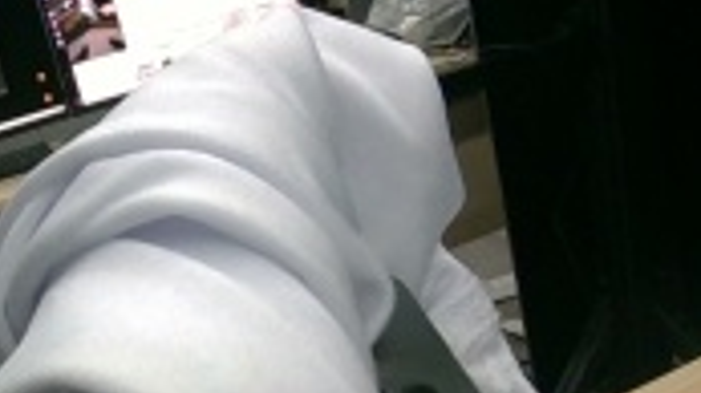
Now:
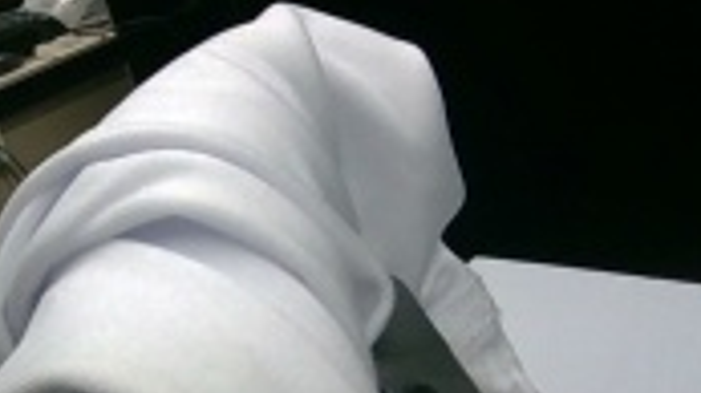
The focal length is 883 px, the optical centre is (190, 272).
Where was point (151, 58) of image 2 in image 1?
[507, 86]
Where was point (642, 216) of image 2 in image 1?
out of view
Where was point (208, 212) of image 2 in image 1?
moved
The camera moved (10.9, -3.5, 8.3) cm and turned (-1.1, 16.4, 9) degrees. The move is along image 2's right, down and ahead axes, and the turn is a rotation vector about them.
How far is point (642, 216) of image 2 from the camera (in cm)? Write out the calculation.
Match in image 1: out of view, so can't triangulate
Estimated depth ≈ 113.2 cm
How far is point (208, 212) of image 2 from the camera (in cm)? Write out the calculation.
Match in image 1: it moved, so can't triangulate
Estimated depth ≈ 8.6 cm
